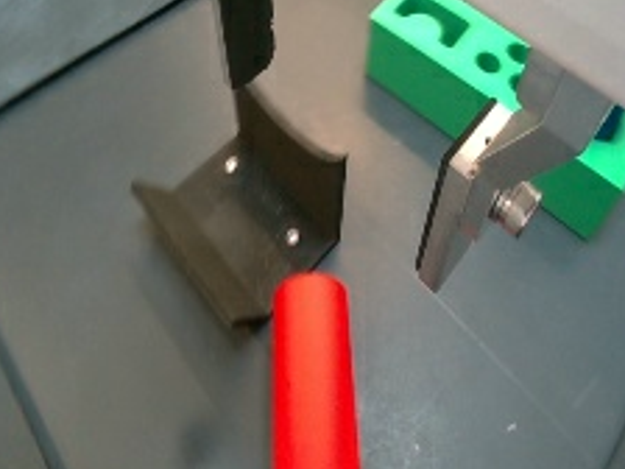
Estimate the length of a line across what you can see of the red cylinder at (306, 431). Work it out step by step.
Actual size ≈ 4.9 cm
Edges: (272, 431), (358, 431)
Apparent size = 358 - 272 = 86 px
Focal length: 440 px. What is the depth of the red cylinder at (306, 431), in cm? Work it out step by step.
Depth = focal length × actual size / apparent size = 440 × 4.9 / 86 = 25.1 cm
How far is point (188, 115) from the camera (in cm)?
40.3
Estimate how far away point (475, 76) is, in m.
0.36
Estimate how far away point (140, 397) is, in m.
0.29
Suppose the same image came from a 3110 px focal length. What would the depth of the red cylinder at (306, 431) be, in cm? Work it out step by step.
Depth = focal length × actual size / apparent size = 3110 × 4.9 / 86 = 177.2 cm
